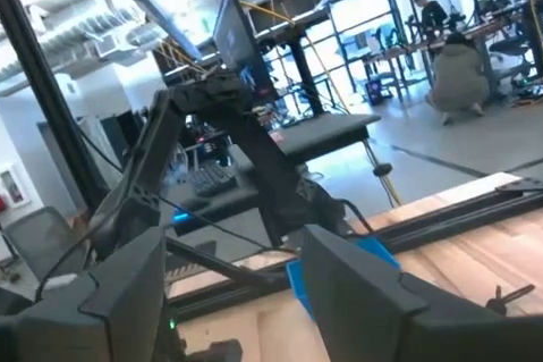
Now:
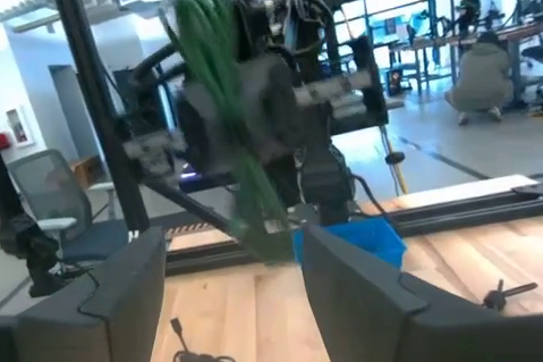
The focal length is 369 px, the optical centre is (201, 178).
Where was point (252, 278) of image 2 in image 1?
[254, 315]
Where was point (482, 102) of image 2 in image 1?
[461, 100]
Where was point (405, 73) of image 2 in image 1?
[383, 82]
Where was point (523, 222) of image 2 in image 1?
[511, 222]
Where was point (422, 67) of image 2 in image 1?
[398, 74]
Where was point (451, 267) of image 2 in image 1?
[449, 278]
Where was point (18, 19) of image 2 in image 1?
[2, 84]
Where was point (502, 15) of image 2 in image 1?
[464, 16]
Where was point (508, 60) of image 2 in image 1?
[478, 57]
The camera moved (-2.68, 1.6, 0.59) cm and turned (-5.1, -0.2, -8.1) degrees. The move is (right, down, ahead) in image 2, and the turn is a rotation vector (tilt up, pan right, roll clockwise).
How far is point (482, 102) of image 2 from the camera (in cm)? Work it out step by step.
In image 1: (461, 100)
Lens distortion: small
Without the rotation = (461, 100) rotated by (5.1, 0.2, 8.1) degrees = (479, 104)
Shift in x = 479 - 482 = -3 px, too small to triangulate
Depth ≈ 385.9 cm
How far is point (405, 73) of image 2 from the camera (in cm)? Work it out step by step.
In image 1: (383, 82)
Lens distortion: small
Without the rotation = (383, 82) rotated by (5.1, 0.2, 8.1) degrees = (403, 74)
Shift in x = 403 - 405 = -2 px, too small to triangulate
Depth ≈ 471.3 cm
